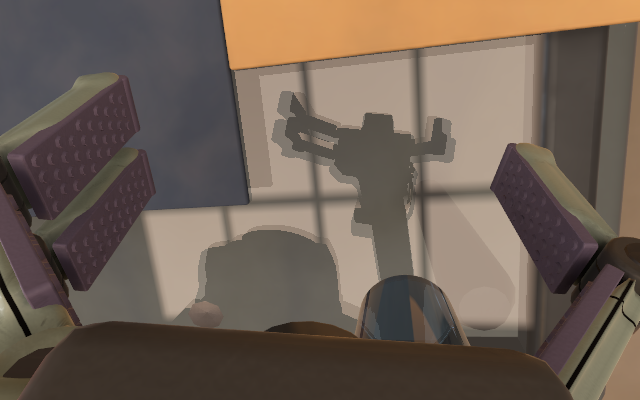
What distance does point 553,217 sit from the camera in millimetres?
100

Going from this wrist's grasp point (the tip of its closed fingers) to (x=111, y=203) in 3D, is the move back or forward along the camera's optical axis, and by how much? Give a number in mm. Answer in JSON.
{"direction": "back", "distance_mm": 18}

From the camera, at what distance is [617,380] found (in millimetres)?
658

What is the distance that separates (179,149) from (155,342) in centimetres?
23.1

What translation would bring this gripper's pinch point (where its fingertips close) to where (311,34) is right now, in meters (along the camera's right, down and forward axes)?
(-0.005, -0.073, 0.077)

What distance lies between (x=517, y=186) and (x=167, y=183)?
20.1 cm

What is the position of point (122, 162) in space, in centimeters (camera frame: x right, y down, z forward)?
(-6.4, -1.2, 12.5)

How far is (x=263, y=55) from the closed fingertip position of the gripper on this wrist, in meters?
0.11

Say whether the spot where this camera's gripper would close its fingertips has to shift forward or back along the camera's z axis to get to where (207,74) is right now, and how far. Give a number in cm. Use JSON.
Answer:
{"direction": "forward", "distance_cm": 9.1}

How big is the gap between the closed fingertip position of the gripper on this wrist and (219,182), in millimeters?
124

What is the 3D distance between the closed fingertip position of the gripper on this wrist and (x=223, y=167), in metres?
0.12

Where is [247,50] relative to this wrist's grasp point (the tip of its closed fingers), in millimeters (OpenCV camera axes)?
(-41, -67, 84)

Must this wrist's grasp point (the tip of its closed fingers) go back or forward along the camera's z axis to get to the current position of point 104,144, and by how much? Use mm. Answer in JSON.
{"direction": "back", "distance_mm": 23}

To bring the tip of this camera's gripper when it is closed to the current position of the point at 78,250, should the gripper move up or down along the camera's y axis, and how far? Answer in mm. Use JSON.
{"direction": "down", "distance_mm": 29}

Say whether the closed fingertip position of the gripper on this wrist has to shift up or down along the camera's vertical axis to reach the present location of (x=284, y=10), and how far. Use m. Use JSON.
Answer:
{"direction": "up", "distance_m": 0.086}

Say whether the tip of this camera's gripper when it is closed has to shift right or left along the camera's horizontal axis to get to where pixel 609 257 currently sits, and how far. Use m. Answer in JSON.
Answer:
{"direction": "right", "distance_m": 0.064}

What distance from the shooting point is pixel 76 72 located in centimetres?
23.5

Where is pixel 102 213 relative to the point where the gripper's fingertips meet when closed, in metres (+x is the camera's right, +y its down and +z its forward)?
(-0.063, 0.020, -0.021)

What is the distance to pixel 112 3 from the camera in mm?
221
